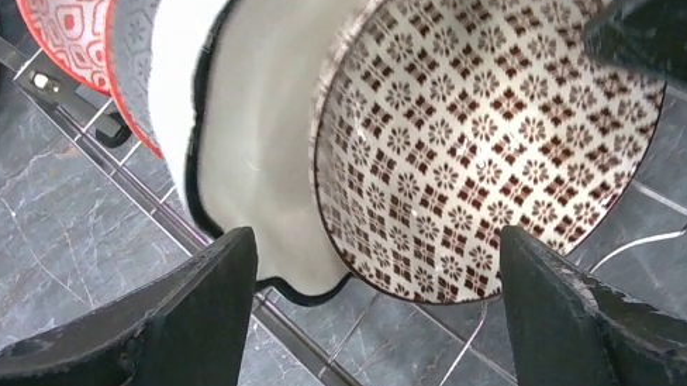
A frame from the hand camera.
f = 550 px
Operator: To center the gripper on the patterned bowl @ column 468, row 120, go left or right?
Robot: The answer is right.
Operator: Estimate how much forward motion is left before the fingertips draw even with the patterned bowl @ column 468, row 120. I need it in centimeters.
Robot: About 6.2 cm, forward only.
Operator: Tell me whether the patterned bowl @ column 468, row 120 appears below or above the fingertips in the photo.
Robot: The patterned bowl @ column 468, row 120 appears above the fingertips in the photo.
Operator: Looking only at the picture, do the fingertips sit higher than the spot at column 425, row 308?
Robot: Yes.
